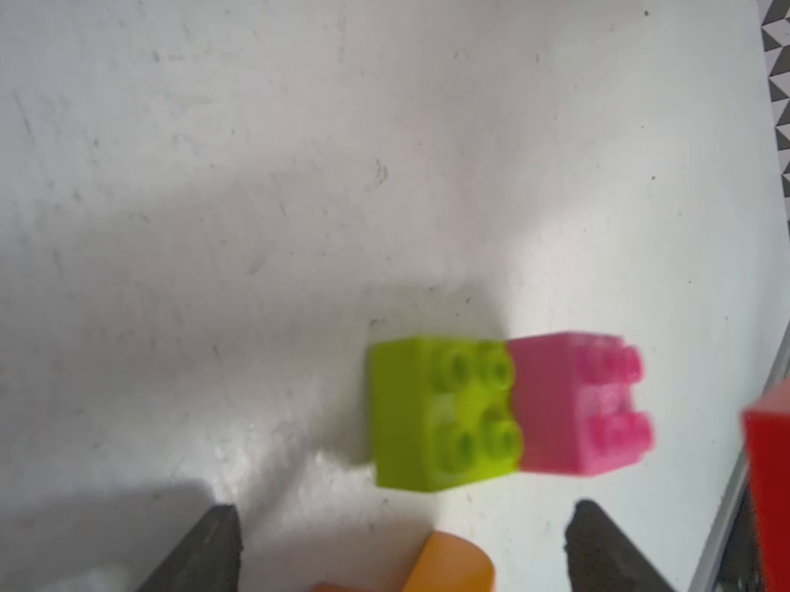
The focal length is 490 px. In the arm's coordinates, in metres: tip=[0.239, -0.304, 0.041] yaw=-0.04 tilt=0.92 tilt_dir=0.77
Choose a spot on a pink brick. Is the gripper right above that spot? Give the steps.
Pink brick: pixel (578, 401)
Where the gripper would land: (315, 484)
Offset right in the picture ≈ 0.053 m
Offset up in the picture ≈ 0.015 m
Picture right, in the arm's axes = (cos(yaw), sin(yaw)) = (cos(-0.04), sin(-0.04)) = (0.999, -0.040)
Picture up, in the arm's axes = (-sin(yaw), cos(yaw)) = (0.040, 0.999)
Move = offset right × picture right + offset up × picture up = 0.053 × (0.999, -0.040) + 0.015 × (0.040, 0.999) = (0.054, 0.013) m
New position = tip + move = (0.239, -0.304) + (0.054, 0.013) = (0.293, -0.291) m
Length of the move = √(0.054² + 0.013²) = 0.056 m
Lined up (within 0.02 m)? 0.056 ≥ 0.02, so no
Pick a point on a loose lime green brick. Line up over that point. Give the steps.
Loose lime green brick: pixel (439, 411)
Where the gripper would land: (315, 484)
Offset right in the picture ≈ 0.020 m
Offset up in the picture ≈ 0.015 m
Picture right, in the arm's axes = (cos(yaw), sin(yaw)) = (cos(-0.04), sin(-0.04)) = (0.999, -0.040)
Picture up, in the arm's axes = (-sin(yaw), cos(yaw)) = (0.040, 0.999)
Move = offset right × picture right + offset up × picture up = 0.020 × (0.999, -0.040) + 0.015 × (0.040, 0.999) = (0.021, 0.014) m
New position = tip + move = (0.239, -0.304) + (0.021, 0.014) = (0.260, -0.290) m
Length of the move = √(0.021² + 0.014²) = 0.025 m
Lined up to begin with (within 0.02 m)? 0.025 ≥ 0.02, so no
